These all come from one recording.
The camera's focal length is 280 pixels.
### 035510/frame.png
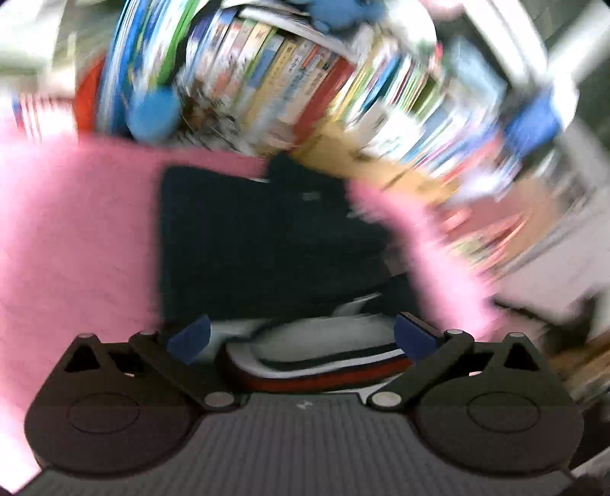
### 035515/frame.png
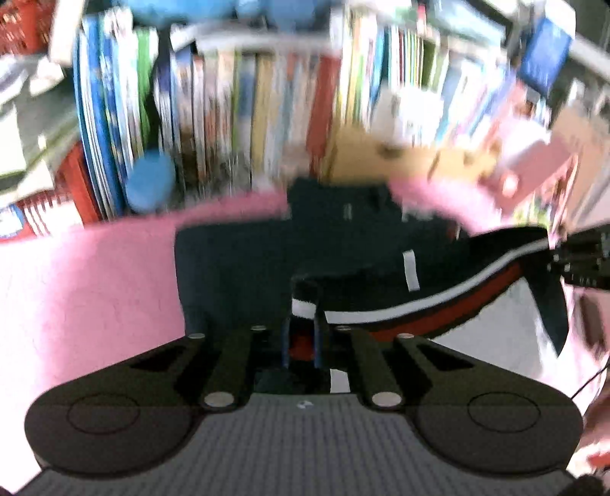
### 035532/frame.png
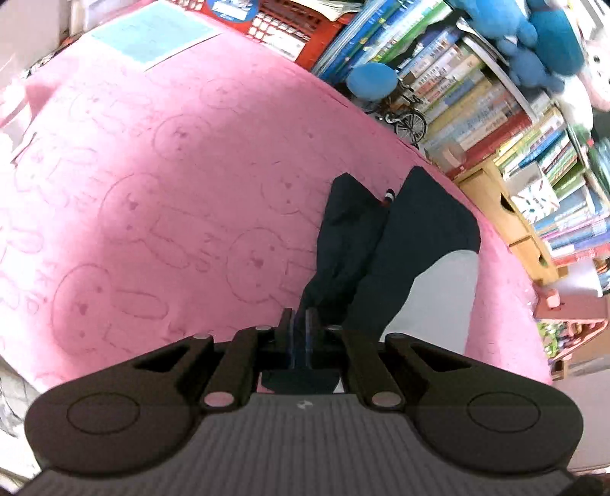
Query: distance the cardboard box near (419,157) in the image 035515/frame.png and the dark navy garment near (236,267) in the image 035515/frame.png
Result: 40.5 cm
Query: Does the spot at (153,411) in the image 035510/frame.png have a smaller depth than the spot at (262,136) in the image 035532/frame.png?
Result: yes
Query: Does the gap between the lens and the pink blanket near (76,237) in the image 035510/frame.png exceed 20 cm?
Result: yes
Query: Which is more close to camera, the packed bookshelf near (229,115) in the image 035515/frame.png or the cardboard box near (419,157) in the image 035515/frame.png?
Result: the packed bookshelf
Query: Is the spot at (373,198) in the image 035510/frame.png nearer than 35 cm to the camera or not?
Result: no
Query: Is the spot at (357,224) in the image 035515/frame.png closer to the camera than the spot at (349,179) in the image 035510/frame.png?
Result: yes
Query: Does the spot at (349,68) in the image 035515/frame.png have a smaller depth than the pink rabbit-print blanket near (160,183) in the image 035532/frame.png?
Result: no
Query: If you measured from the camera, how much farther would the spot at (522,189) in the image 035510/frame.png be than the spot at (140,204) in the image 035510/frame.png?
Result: 30.4 cm
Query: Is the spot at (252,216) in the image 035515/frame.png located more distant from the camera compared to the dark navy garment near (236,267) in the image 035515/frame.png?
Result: yes
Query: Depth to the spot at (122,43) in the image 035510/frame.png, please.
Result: 22.7 cm
